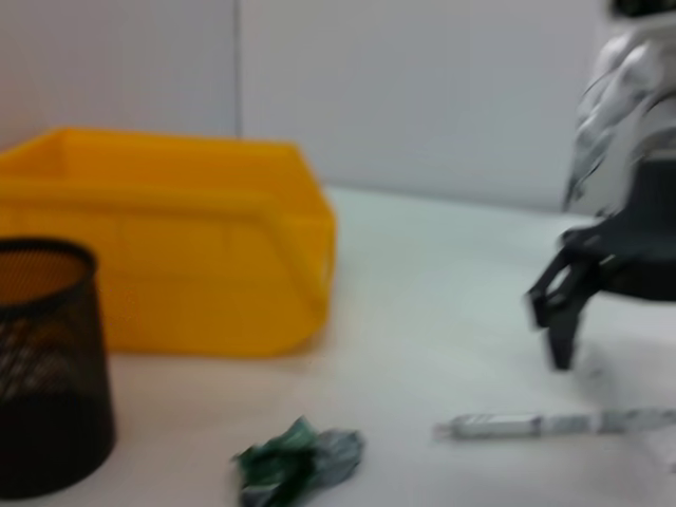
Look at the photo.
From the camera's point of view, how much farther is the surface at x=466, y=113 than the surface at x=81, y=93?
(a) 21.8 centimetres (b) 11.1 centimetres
(a)

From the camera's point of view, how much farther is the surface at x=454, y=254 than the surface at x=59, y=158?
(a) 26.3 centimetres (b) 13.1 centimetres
(b)

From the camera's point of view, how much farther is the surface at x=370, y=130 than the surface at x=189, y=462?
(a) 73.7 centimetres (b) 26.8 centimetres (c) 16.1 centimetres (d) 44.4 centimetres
(d)

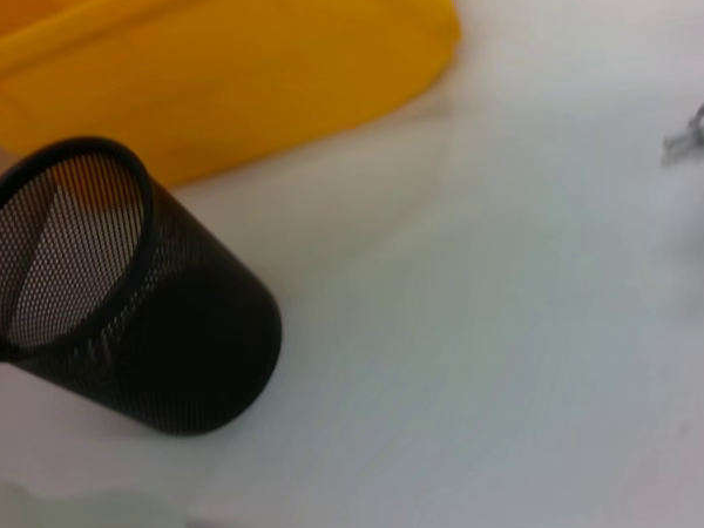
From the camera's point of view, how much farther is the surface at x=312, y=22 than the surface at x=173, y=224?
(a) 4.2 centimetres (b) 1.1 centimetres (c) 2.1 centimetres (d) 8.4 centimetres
(a)

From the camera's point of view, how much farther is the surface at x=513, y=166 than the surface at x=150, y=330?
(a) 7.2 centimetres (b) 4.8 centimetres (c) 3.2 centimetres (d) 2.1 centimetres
(a)

